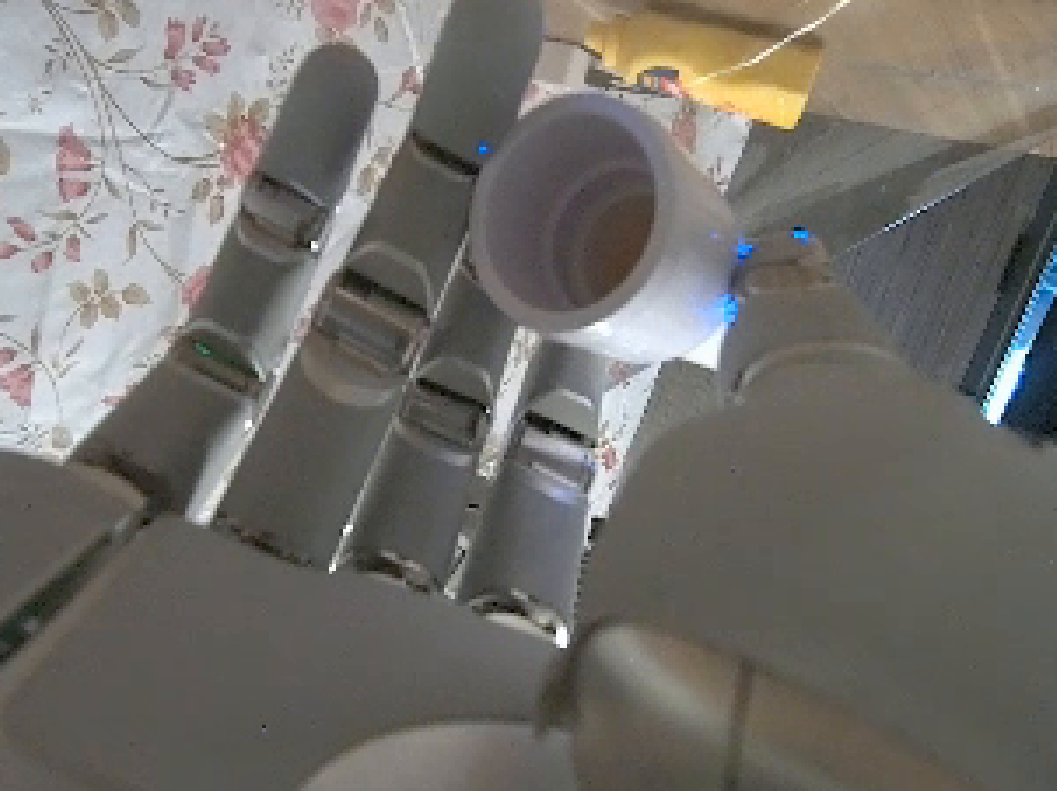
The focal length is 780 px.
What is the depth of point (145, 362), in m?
0.751
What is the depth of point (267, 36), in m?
0.704
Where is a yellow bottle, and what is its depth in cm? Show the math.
Position in the image: (754, 78)
Edges: (591, 31), (811, 86)
Span in the image = sqrt((811 - 591)^2 + (86 - 31)^2) = 227 px
Real span: about 18.5 cm
Depth = focal length * real span / span in the image = 780 * 18.5 / 227 = 63.6 cm
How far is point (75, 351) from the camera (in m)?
0.706
